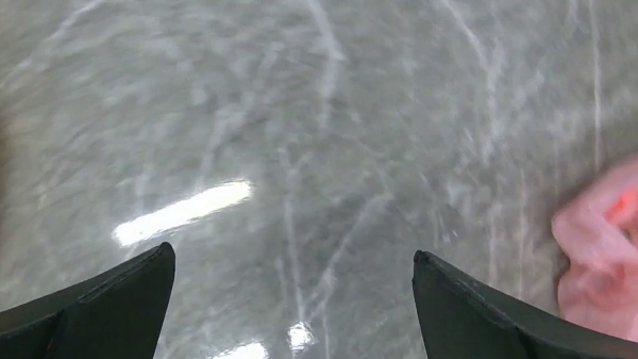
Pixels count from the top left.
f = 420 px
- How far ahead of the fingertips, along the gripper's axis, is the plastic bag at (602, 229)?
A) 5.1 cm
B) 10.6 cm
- B
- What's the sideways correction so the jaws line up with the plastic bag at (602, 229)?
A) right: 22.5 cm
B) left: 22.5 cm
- A
